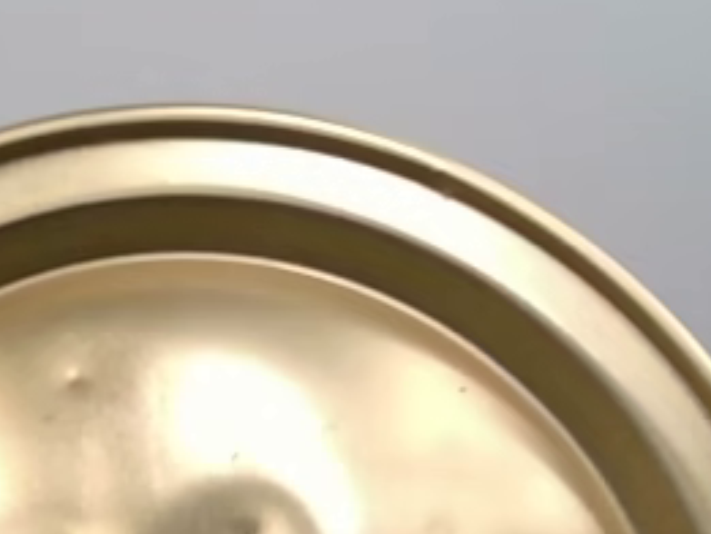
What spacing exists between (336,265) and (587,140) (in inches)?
5.69

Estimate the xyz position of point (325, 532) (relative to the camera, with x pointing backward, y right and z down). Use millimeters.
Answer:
(-141, -4, 36)

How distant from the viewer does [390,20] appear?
0.282m

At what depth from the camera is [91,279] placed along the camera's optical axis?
0.150 m

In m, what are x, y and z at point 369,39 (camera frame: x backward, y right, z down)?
(-0.280, 0.003, -0.058)

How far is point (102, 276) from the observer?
5.90 inches

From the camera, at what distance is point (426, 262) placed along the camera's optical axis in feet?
0.476

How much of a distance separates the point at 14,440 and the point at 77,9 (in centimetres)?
16.1

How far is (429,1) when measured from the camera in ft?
0.936

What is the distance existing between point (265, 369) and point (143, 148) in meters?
0.035

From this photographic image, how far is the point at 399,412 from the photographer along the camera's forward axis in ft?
0.480

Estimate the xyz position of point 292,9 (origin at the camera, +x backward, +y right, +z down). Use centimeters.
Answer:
(-28.1, -1.7, -6.6)

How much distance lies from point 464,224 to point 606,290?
0.067 feet

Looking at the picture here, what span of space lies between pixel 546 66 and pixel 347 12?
53 mm

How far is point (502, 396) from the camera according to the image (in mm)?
148

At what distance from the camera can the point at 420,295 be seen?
148 millimetres

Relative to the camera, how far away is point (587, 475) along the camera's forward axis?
0.477ft
